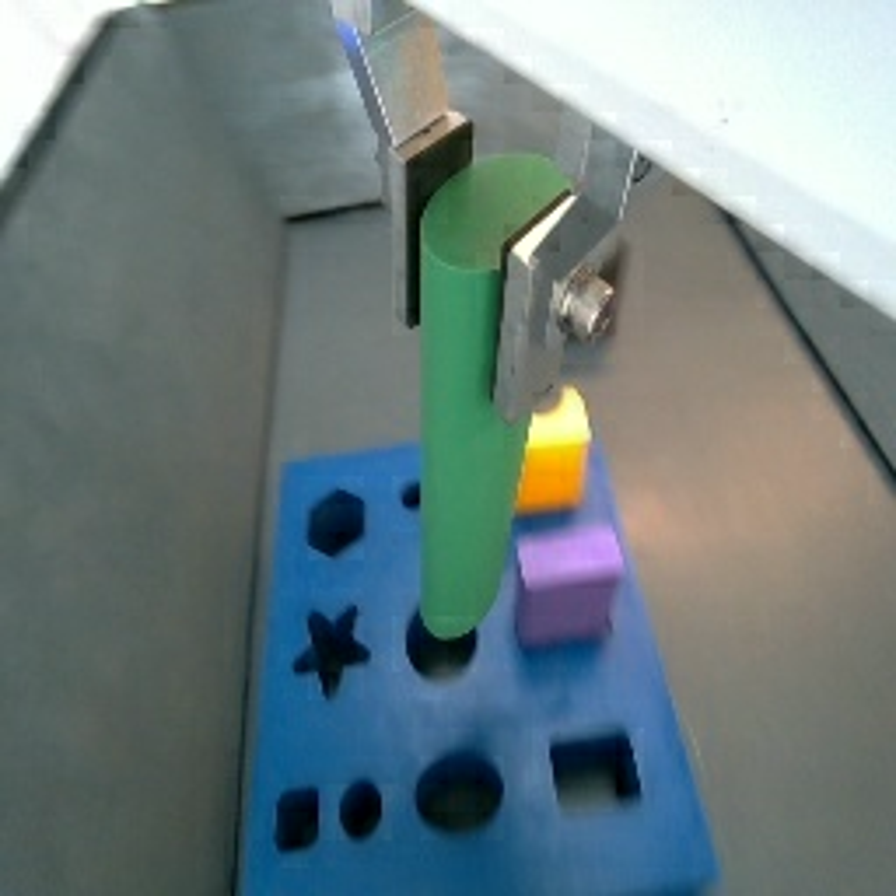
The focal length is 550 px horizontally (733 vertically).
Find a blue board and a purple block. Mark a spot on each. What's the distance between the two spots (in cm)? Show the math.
Blue board: at (509, 771), depth ≈ 28.6 cm
Purple block: at (568, 575), depth ≈ 28.4 cm
Offset across the image ≈ 8.3 cm
Depth offset = 28.6 - 28.4 = 0.2 cm
Straight-line distance = sqrt(offset across the image^2 + depth offset^2) = sqrt(8.3^2 + 0.2^2) = 8.3 cm
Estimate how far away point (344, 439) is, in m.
0.479
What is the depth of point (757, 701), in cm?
34.3
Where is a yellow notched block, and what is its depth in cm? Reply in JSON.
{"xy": [554, 467], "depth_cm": 34.4}
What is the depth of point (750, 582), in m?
0.383
